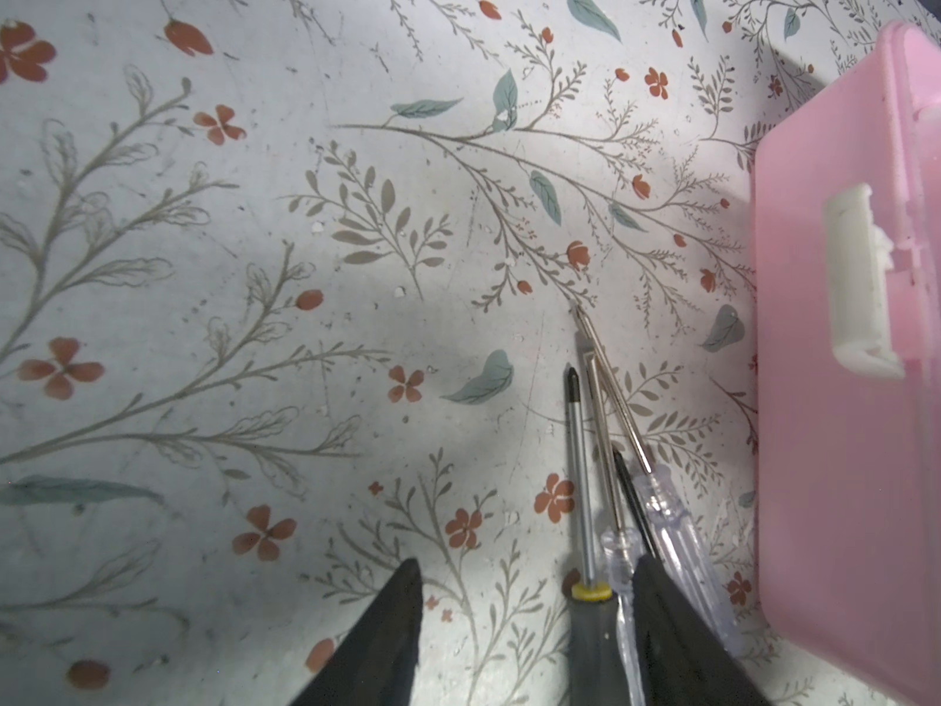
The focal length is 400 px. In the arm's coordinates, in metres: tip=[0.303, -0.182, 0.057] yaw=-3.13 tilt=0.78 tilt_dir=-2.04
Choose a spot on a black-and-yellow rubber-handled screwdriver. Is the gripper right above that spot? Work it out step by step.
Black-and-yellow rubber-handled screwdriver: at (589, 636)
Spot straight below the gripper: (467, 540)
Error right in the picture ≈ 0.040 m
Error up in the picture ≈ -0.029 m
Picture right, in the arm's axes = (cos(yaw), sin(yaw)) = (cos(-3.13), sin(-3.13)) = (-1.000, -0.012)
Picture up, in the arm's axes = (-sin(yaw), cos(yaw)) = (0.012, -1.000)
Move = error right · picture right + error up · picture up = 0.040 · (-1.000, -0.012) + (-0.029) · (0.012, -1.000) = (-0.040, 0.029) m
Target = tip + move = (0.303, -0.182) + (-0.040, 0.029) = (0.263, -0.153) m
Length of the move = √((-0.040)² + 0.029²) = 0.049 m
Lined up (within 0.02 m)? 0.049 ≥ 0.02, so no
